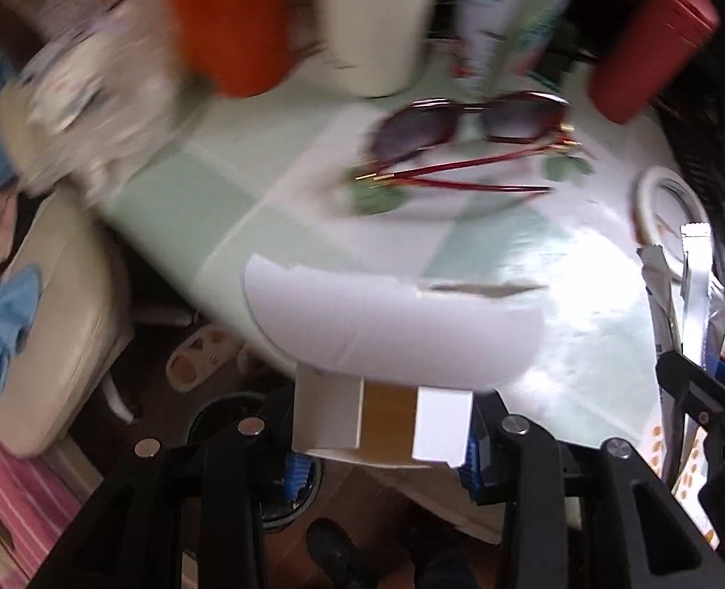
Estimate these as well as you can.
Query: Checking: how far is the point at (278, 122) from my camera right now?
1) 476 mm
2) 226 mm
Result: 2)
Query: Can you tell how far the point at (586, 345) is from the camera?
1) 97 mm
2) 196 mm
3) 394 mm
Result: 2)
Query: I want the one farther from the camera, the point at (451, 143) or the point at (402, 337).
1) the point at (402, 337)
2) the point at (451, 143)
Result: 2)
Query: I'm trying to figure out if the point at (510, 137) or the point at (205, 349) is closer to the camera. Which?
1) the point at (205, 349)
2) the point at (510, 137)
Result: 2)
